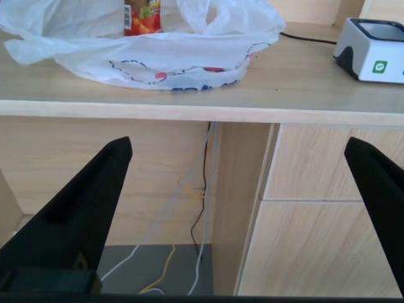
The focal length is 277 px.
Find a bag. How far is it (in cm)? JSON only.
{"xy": [161, 51], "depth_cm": 31.2}
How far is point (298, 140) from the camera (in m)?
0.356
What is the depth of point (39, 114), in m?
0.307
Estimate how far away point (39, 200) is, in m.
1.039
